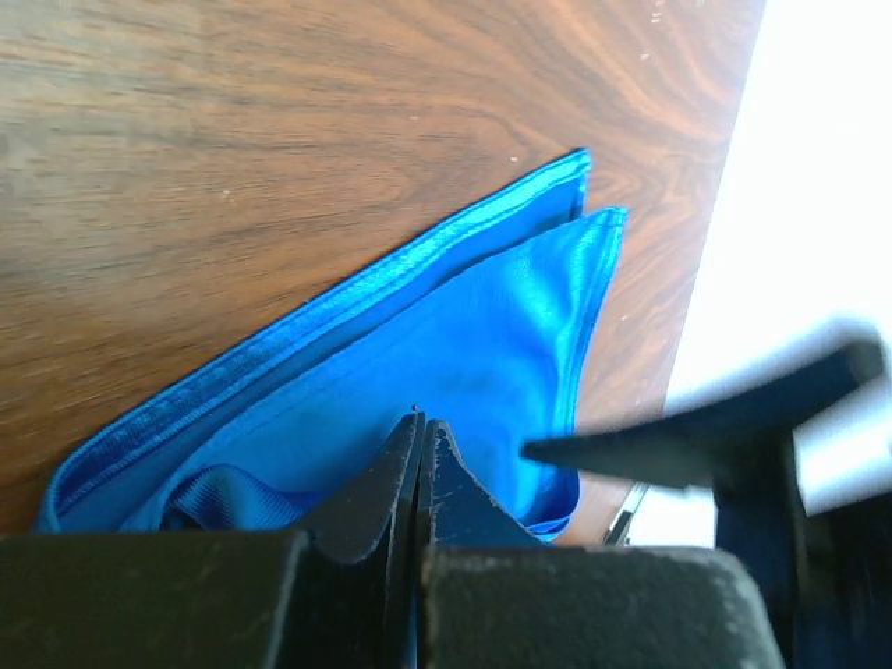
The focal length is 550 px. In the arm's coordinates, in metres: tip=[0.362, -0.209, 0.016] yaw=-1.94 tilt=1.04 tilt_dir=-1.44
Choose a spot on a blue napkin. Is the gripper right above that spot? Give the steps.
Blue napkin: pixel (466, 328)
Where the gripper would land: (399, 419)
Error right in the image ~ 0.033 m
Error up in the image ~ 0.017 m
Image right, in the arm's axes = (cos(yaw), sin(yaw)) = (cos(-1.94), sin(-1.94)) = (-0.361, -0.933)
Image up, in the arm's axes = (-sin(yaw), cos(yaw)) = (0.933, -0.361)
Move = error right * image right + error up * image up = 0.033 * (-0.361, -0.933) + 0.017 * (0.933, -0.361) = (0.004, -0.037) m
Target = tip + move = (0.362, -0.209) + (0.004, -0.037) = (0.366, -0.246) m
Length of the move = sqrt(0.004**2 + (-0.037)**2) = 0.037 m
Lined up (within 0.02 m)? 0.037 >= 0.02, so no
